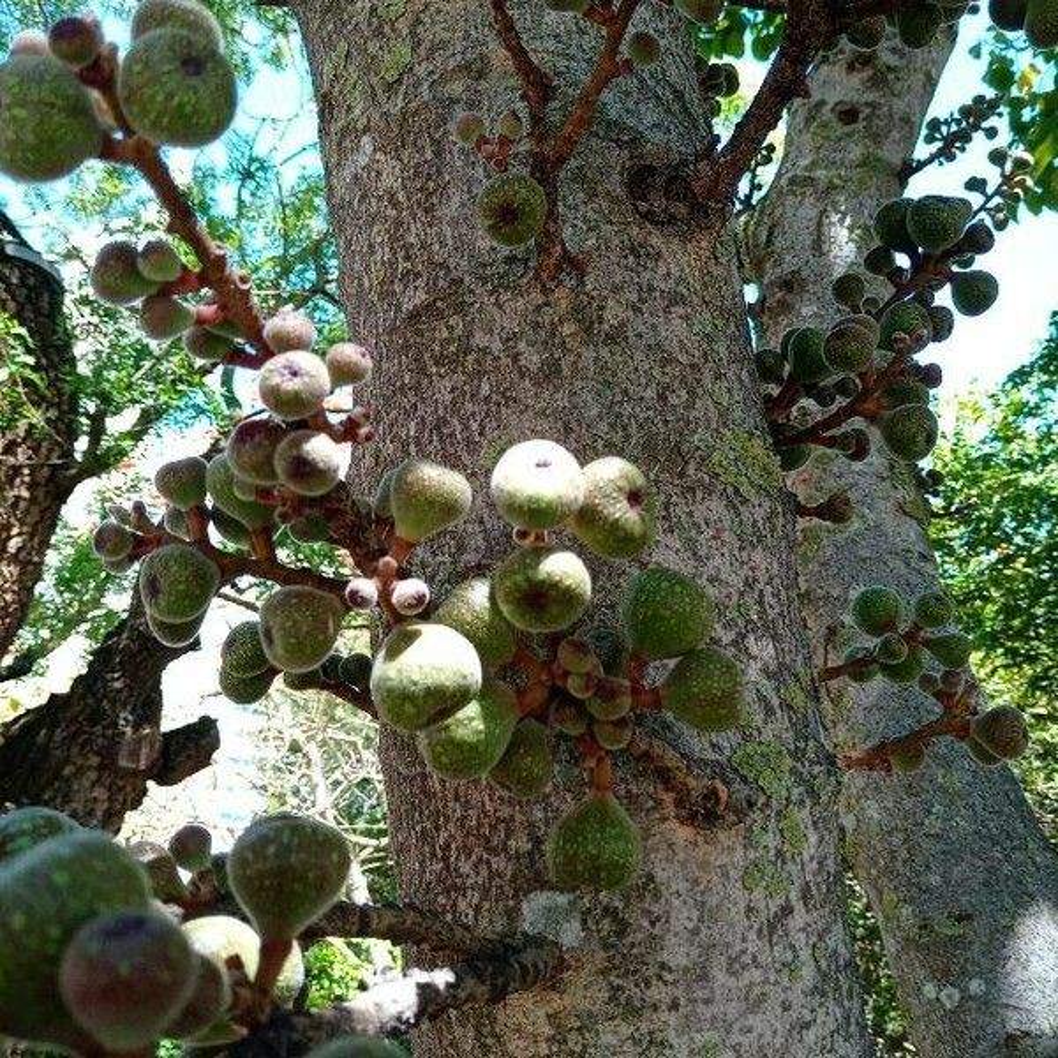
[INFO] closest between the fig cluster at column 880, row 337 and the ripening fig at column 127, row 977: The ripening fig.
[INFO] closest between the green fig fruit at column 288, row 873 and the point at column 683, row 859: The green fig fruit at column 288, row 873.
[INFO] closest between the point at column 538, row 323 and the point at column 695, row 820: The point at column 695, row 820.
